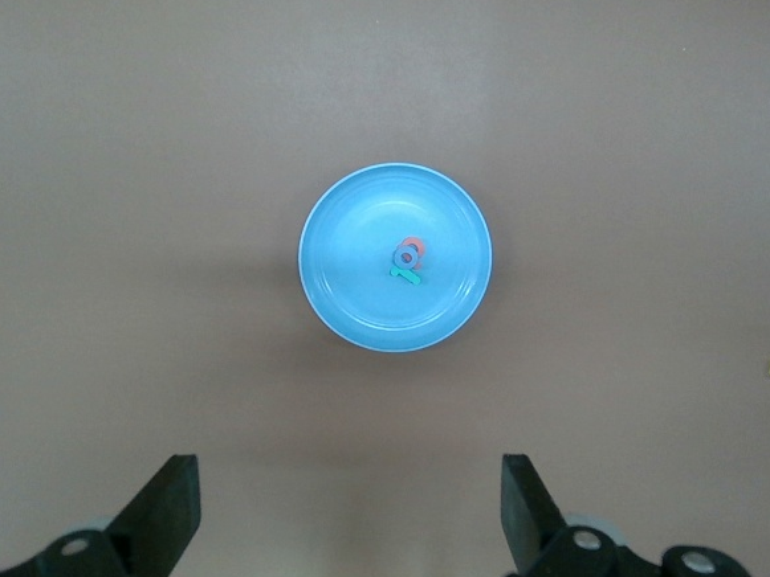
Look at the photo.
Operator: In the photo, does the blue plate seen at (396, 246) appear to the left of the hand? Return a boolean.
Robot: False
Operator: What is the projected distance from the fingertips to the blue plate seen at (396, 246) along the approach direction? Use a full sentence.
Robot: In the gripper's forward direction, the gap from the tips to the blue plate seen at (396, 246) measures 386 mm.
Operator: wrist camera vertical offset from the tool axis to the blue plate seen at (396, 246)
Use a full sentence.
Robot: Aligning the fingers with the blue plate seen at (396, 246), as seen in the wrist camera, takes a vertical move of 55 mm up.
